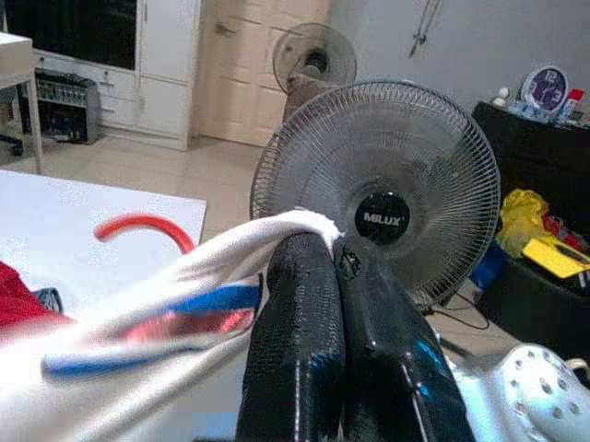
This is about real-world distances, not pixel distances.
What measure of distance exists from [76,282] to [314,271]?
0.424 meters

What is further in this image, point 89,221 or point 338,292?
point 89,221

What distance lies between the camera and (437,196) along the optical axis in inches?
25.54

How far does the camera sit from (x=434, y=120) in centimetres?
60.7

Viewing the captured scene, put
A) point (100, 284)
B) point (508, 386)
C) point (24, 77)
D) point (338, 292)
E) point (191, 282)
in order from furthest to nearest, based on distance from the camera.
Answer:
point (24, 77) > point (100, 284) > point (508, 386) > point (191, 282) > point (338, 292)

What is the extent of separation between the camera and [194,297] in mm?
101

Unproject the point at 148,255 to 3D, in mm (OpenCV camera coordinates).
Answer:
(-195, 44, 477)

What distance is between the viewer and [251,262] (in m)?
0.103

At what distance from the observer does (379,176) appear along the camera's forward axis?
0.634 m

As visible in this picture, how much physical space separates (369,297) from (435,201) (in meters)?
0.629

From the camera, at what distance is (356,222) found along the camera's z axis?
650 mm

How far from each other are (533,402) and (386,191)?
481 millimetres

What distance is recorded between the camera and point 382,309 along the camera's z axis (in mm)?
63

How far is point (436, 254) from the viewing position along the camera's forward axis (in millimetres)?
680

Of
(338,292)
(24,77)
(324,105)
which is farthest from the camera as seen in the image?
(24,77)

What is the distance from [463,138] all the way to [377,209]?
0.182 m

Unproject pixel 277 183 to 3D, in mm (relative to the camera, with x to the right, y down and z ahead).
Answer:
(-42, -68, 670)

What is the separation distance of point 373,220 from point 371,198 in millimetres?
40

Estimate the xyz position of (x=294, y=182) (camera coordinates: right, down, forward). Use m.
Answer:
(-0.010, -0.066, 0.642)

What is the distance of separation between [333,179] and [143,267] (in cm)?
33.0

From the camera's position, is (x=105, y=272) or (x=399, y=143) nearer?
(x=105, y=272)

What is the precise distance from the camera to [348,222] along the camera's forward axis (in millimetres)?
658

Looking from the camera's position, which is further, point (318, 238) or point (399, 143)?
point (399, 143)
